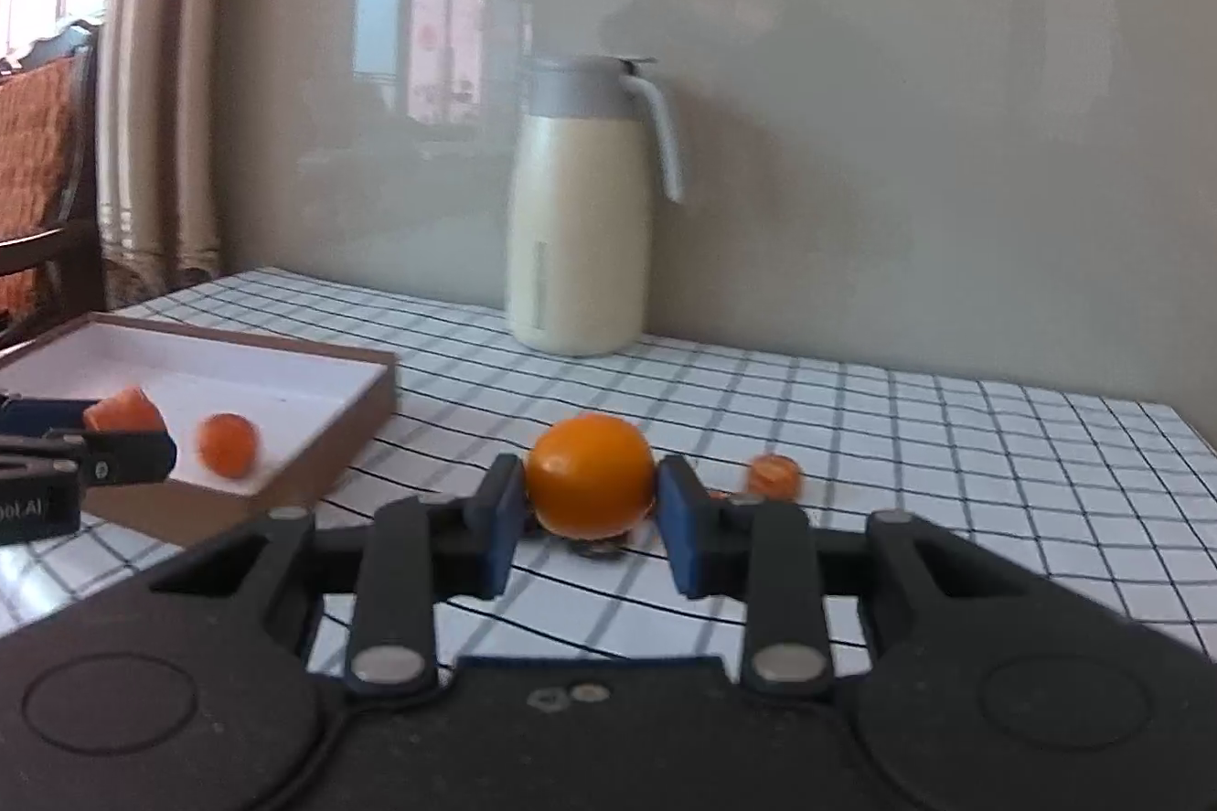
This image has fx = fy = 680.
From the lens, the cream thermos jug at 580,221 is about 23.3 in away.
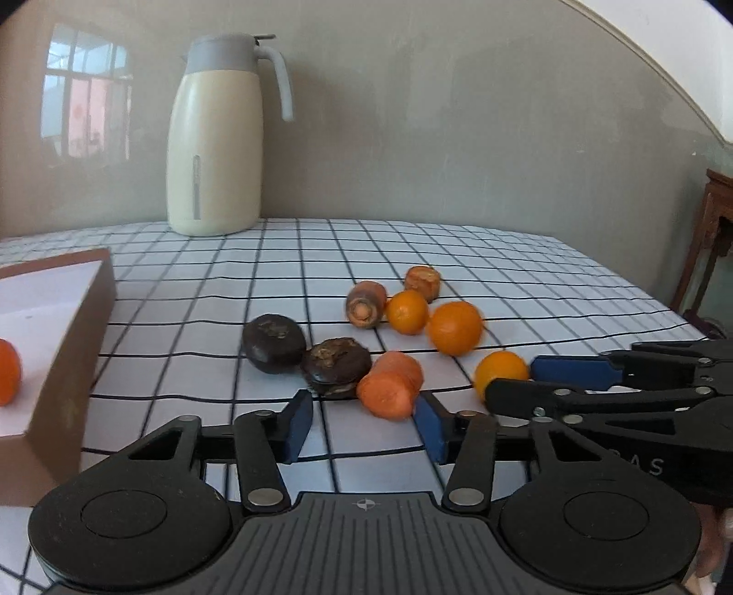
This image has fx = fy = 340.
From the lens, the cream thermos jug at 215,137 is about 13.3 in away.
